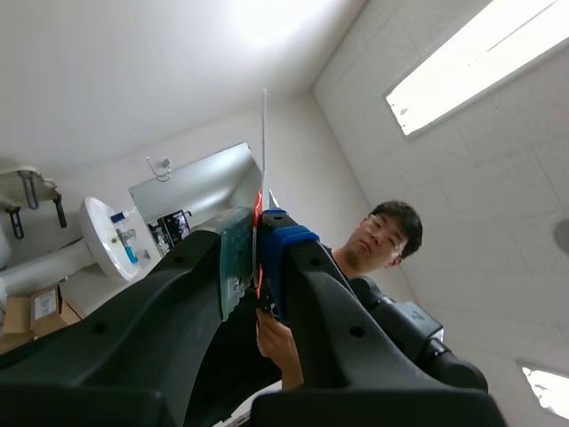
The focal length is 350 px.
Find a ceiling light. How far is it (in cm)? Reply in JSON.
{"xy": [470, 61], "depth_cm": 143.9}
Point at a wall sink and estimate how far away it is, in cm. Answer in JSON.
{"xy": [108, 233], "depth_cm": 205.9}
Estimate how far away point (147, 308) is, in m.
0.067
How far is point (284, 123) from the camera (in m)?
2.518
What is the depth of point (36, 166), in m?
1.844
